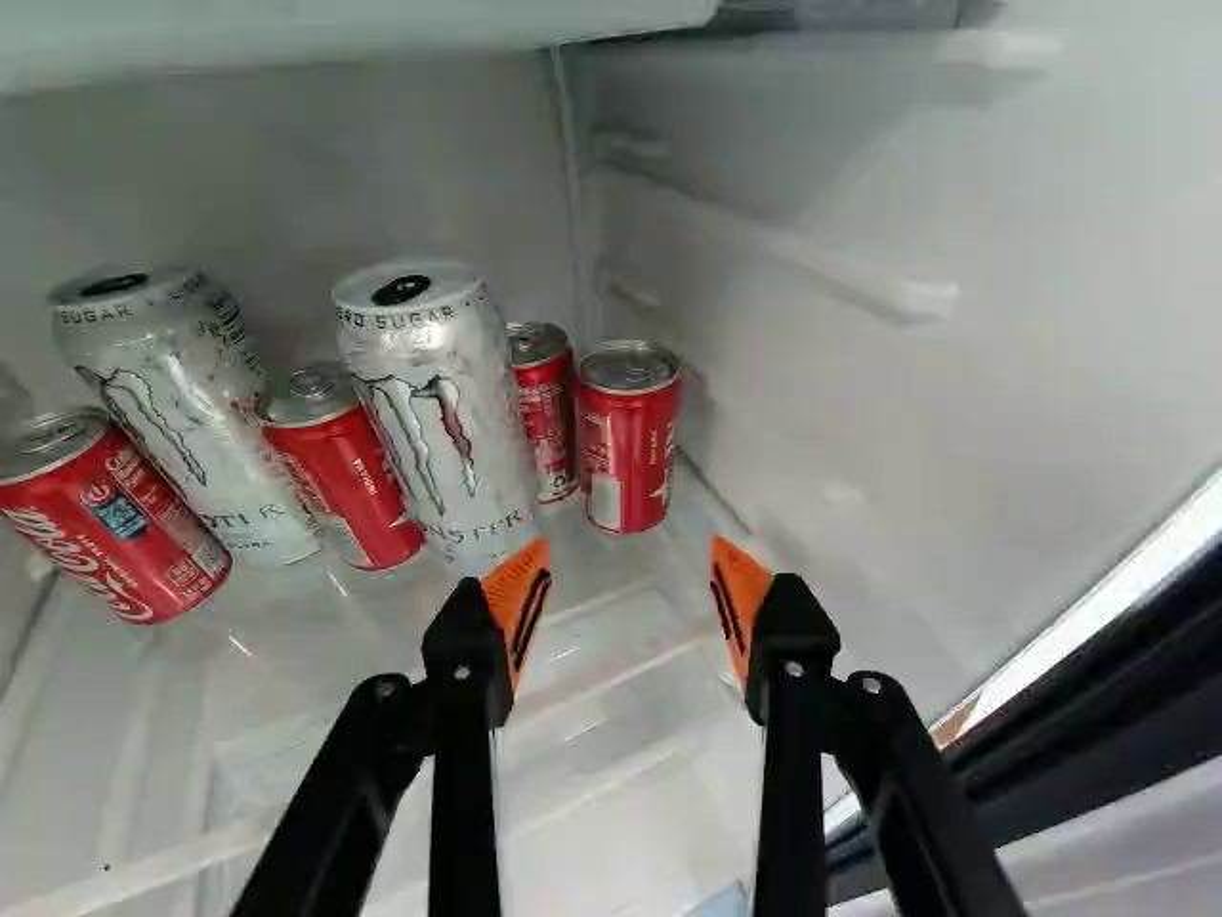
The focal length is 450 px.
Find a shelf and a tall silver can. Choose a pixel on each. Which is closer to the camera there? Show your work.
Shelf: pixel (602, 734), depth ≈ 36.9 cm
Tall silver can: pixel (442, 421), depth ≈ 18.5 cm
Compare the depths: 18.5 < 36.9
Closer to the camera: tall silver can
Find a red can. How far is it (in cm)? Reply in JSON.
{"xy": [631, 436], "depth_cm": 23.3}
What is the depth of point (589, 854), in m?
0.462
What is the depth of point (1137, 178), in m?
0.094
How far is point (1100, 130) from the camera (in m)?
0.097
